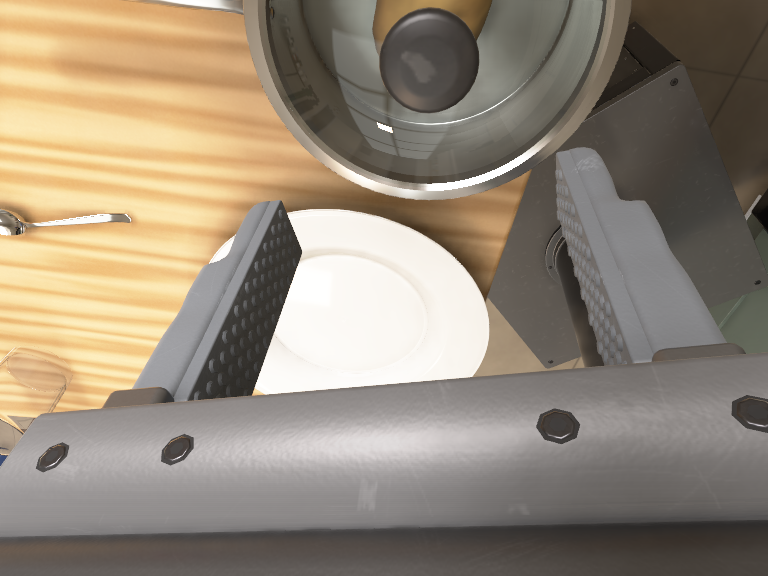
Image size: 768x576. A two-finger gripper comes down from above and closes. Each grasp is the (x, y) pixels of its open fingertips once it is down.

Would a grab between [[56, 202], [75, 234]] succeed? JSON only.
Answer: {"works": true}

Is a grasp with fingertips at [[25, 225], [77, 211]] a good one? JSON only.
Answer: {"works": false, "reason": "slips"}

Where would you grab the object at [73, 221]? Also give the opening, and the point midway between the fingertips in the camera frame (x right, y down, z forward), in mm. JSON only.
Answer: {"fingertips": [[56, 203], [68, 231]], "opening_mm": 29, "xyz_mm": [-280, -61, 454]}

